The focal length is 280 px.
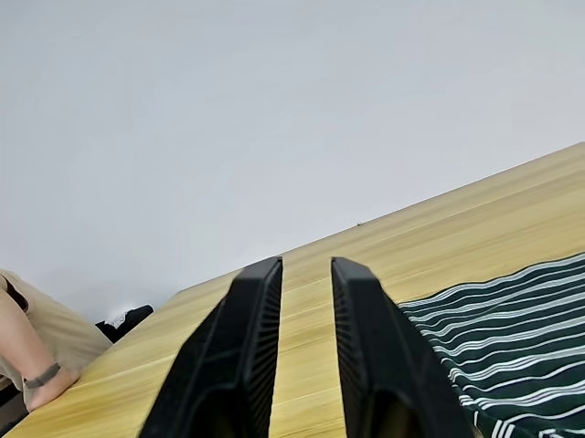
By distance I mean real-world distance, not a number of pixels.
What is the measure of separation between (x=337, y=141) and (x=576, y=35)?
562 millimetres

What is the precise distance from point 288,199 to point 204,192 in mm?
233

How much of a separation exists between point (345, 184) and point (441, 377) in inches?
27.46

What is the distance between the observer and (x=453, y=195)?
2.223 feet

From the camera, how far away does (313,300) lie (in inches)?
18.22

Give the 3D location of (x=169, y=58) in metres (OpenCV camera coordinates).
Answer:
(-0.306, -0.430, 0.666)

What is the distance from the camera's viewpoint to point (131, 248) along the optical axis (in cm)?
83.3

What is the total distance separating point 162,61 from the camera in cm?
67.0

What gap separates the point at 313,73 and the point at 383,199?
1.151 feet

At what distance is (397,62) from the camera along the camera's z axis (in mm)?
625

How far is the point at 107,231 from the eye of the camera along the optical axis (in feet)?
2.694

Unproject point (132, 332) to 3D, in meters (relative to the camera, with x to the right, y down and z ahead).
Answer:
(-0.406, 0.235, 0.684)

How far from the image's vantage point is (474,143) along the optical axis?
2.198ft

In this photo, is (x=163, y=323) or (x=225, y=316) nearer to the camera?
(x=225, y=316)

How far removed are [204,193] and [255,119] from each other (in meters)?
0.243

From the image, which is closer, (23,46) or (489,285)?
(489,285)

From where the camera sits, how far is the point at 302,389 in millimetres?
297

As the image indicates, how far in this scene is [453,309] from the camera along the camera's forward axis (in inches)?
12.80

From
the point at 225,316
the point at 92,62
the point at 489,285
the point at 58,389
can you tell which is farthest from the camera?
the point at 92,62

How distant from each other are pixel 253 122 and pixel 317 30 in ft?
0.799

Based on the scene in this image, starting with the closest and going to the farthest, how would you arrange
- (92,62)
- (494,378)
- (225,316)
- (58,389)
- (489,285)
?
(225,316) → (494,378) → (489,285) → (58,389) → (92,62)

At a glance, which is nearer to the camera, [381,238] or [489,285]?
[489,285]

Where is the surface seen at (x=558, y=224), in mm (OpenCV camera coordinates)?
(383, -19, 404)
